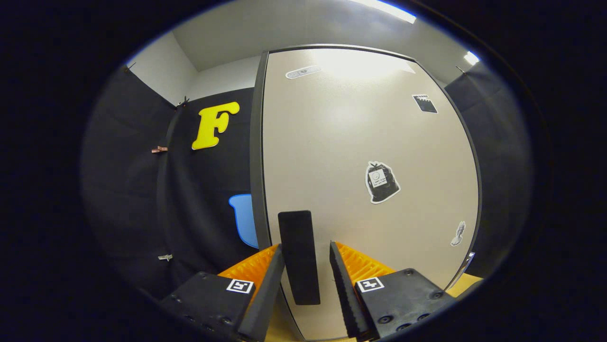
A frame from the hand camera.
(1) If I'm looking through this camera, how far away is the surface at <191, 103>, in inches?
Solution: about 28.3 inches
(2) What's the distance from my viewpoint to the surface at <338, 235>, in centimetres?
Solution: about 13.4 centimetres
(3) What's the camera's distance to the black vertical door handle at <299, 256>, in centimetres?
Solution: about 10.6 centimetres
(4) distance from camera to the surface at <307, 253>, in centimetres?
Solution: about 10.6 centimetres
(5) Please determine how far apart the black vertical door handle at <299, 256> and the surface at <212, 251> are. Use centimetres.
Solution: about 77.1 centimetres
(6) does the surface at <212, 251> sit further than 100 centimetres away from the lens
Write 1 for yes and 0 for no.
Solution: 0
